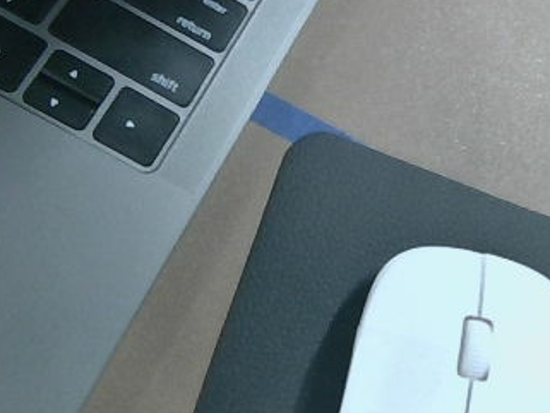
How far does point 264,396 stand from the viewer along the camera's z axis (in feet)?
0.69

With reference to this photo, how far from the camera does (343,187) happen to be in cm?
22.4

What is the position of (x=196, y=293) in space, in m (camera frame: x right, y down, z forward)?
(-0.020, 0.022, 0.211)

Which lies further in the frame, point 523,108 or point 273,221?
point 523,108

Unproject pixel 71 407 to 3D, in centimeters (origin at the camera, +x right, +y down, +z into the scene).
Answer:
(-4.6, 4.6, 19.4)

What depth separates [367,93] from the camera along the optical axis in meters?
0.23

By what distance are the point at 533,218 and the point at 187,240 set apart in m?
0.10

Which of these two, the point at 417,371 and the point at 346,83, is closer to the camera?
the point at 417,371

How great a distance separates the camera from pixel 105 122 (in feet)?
0.68

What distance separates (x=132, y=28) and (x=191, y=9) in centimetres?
1.7

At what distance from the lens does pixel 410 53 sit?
0.24 m

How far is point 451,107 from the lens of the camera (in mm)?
235

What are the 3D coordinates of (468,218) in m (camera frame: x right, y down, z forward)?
(0.056, 0.004, 0.228)

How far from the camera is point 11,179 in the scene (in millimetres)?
201

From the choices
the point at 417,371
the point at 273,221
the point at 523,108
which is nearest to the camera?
the point at 417,371

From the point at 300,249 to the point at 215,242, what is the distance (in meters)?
0.02

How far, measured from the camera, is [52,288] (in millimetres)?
198

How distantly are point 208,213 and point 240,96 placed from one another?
32mm

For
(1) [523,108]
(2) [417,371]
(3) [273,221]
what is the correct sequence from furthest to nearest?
(1) [523,108] > (3) [273,221] > (2) [417,371]

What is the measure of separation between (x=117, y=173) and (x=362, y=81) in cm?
7.6

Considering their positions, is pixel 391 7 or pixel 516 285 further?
pixel 391 7

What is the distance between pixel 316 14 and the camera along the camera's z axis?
234 millimetres

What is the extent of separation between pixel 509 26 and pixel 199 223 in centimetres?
11.7
